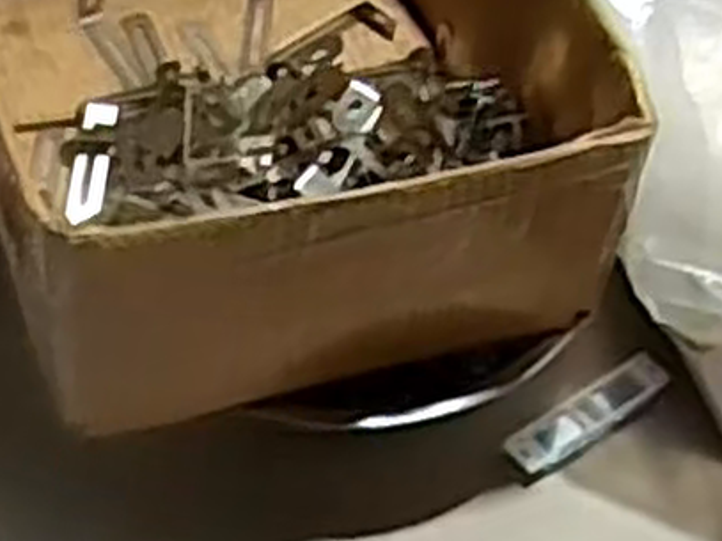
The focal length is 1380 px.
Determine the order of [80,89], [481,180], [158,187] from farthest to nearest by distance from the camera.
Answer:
[80,89], [158,187], [481,180]

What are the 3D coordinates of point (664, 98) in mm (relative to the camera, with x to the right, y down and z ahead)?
(120, -69, 561)

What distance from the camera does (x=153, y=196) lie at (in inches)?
23.88

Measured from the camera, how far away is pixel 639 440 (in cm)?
67.3

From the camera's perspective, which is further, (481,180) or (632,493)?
(632,493)

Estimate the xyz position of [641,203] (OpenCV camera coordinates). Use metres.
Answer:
(0.114, -0.028, 0.581)

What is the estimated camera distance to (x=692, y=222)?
0.581m

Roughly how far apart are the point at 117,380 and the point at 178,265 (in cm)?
6.7

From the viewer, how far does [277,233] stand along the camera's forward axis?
0.503m

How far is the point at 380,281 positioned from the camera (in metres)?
0.544

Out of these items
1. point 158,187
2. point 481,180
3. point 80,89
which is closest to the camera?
point 481,180

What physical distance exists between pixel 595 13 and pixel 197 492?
295 mm

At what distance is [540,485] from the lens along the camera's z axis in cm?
65.3

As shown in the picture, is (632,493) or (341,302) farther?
(632,493)

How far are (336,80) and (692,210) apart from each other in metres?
0.171

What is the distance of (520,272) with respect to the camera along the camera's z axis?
0.581 m

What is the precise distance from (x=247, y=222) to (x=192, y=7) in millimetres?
285

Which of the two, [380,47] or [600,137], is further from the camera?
[380,47]

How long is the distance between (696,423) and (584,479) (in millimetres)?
66

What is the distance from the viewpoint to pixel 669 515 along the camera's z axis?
64.8 centimetres

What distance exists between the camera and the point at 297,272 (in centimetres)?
51.9

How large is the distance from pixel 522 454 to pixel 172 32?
285 mm

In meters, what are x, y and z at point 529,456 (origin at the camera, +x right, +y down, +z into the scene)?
(0.077, 0.085, 0.649)
